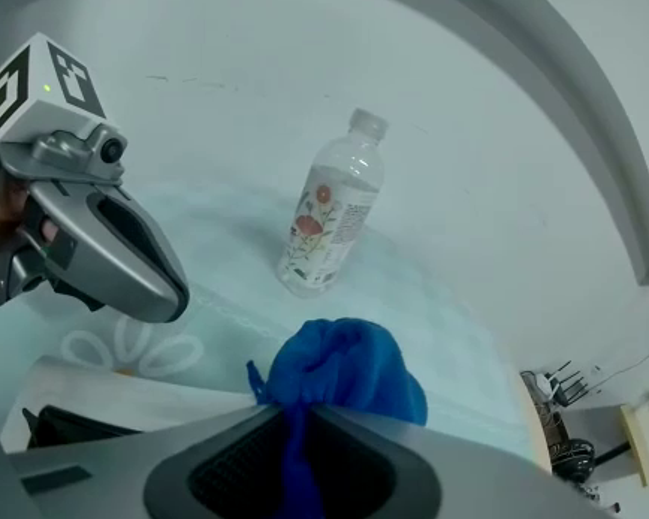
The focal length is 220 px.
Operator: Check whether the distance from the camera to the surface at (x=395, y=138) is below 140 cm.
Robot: Yes
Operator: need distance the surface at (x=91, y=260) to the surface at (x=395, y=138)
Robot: 631 mm
